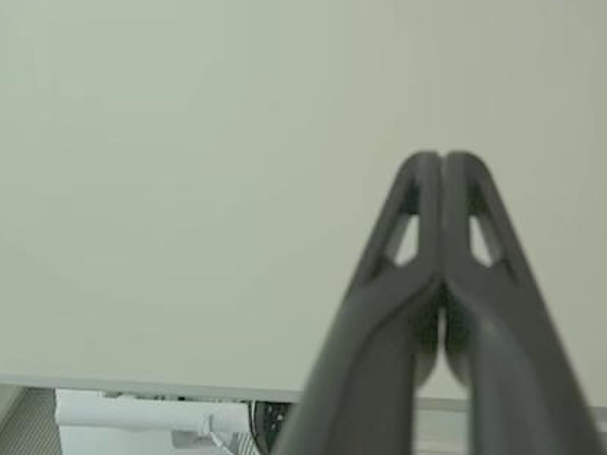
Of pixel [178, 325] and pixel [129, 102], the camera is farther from pixel [178, 325].
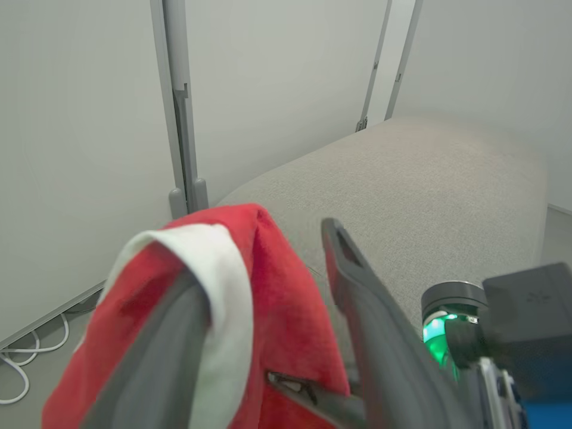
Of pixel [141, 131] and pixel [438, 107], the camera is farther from pixel [438, 107].
